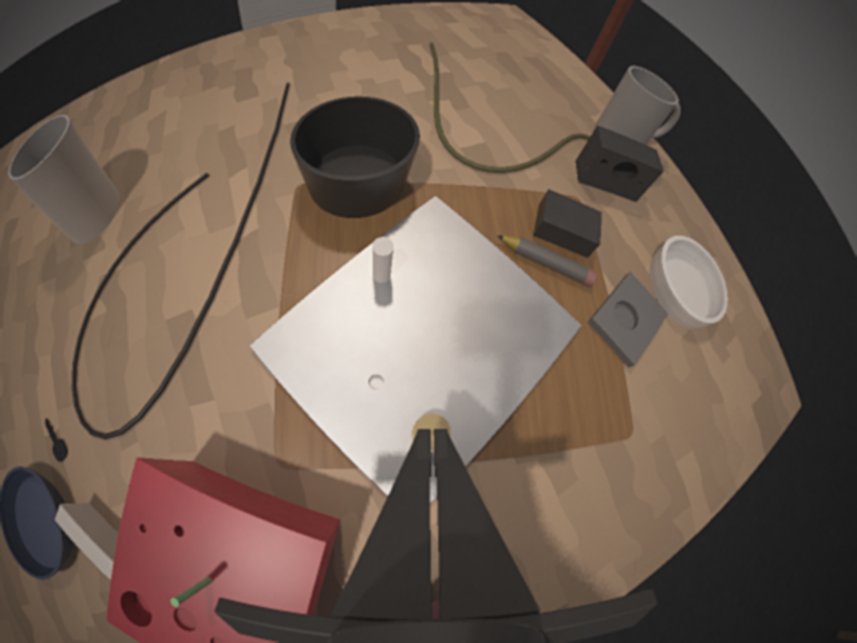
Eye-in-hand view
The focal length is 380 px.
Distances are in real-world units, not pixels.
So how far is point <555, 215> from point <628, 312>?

115 millimeters

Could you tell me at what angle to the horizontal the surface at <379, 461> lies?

0 deg

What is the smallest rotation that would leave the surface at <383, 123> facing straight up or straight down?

82 deg

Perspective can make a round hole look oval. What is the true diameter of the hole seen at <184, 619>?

16 millimeters

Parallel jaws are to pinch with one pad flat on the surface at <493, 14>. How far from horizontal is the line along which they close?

90 deg

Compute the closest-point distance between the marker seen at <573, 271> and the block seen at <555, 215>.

15 millimeters

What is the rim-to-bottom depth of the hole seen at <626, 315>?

7 millimeters

